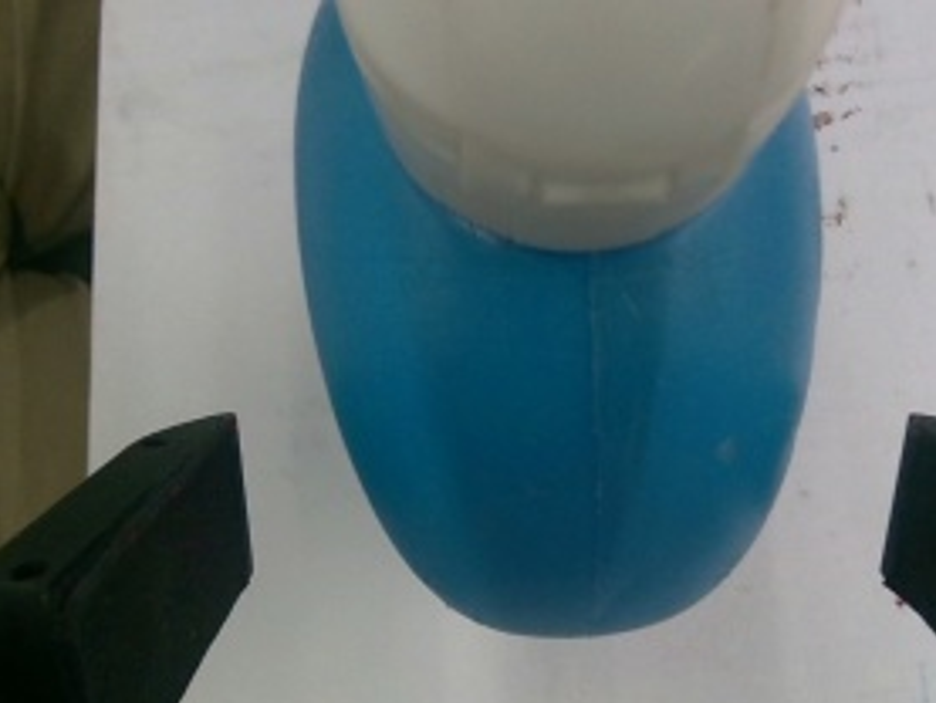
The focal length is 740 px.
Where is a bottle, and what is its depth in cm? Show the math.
Location: (576, 420)
Endpoints: (312, 319), (816, 319)
Apparent size = 816 - 312 = 504 px
Real size ≈ 4.4 cm
Depth = focal length × real size / apparent size = 740 × 4.4 / 504 = 6.5 cm
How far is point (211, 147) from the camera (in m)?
0.246
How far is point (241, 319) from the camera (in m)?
0.237
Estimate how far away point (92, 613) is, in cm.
6.3
